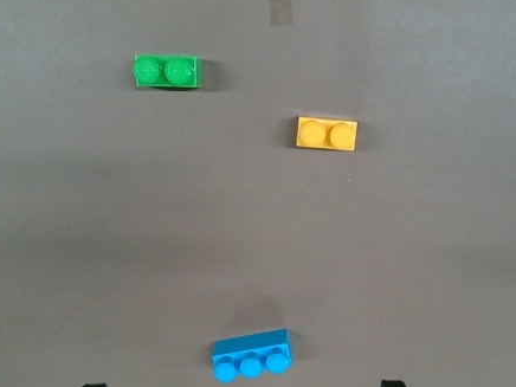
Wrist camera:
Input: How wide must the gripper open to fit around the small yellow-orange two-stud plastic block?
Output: The width across the small yellow-orange two-stud plastic block works out to 3.0 cm.
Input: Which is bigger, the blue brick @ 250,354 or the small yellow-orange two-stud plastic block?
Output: Size-wise, of the small yellow-orange two-stud plastic block and the blue brick @ 250,354, the bigger one is the blue brick.
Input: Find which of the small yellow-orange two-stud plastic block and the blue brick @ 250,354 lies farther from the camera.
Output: Of the small yellow-orange two-stud plastic block and the blue brick @ 250,354, the one sitting further away is the blue brick.
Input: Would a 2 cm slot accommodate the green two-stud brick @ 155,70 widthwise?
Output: nope
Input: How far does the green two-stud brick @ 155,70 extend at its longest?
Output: At full length, the green two-stud brick @ 155,70 measures close to 6.6 cm.
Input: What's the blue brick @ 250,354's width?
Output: Edge to edge, the blue brick @ 250,354 spans 5.4 cm.
